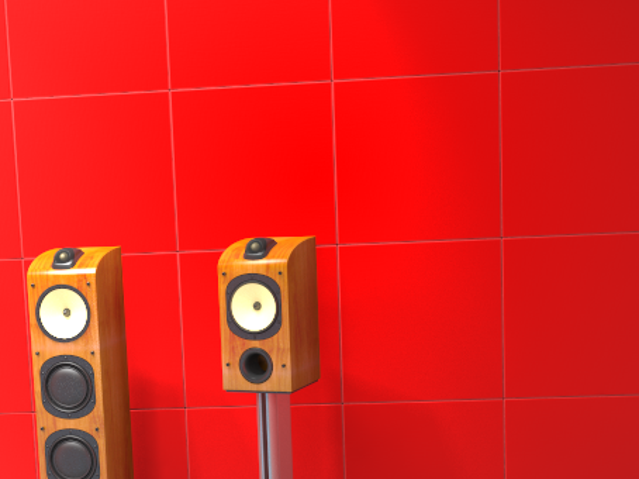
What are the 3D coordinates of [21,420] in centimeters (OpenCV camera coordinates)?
(-96, 58, 394)

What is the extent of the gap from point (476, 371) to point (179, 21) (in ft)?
4.64

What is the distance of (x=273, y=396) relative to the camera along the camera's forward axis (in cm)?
343

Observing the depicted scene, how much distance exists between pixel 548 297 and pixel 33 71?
174cm

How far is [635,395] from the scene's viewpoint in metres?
3.95

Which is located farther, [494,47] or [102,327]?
[494,47]

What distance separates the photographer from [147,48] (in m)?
3.89

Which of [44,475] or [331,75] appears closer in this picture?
[44,475]

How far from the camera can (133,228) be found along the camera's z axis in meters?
3.92

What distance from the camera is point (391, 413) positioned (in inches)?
155

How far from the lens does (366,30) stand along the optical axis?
3886mm

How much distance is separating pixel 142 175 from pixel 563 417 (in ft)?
4.96

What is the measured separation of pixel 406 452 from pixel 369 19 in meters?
1.34

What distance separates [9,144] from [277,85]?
86cm

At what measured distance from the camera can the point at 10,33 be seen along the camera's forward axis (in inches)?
153

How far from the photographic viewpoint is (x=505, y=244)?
3920 millimetres

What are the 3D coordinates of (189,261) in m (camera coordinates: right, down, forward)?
(-0.41, 0.07, 3.92)

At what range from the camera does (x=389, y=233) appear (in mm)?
3918

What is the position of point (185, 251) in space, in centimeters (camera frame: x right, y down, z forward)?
(-42, 4, 392)

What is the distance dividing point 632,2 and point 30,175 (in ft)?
6.20
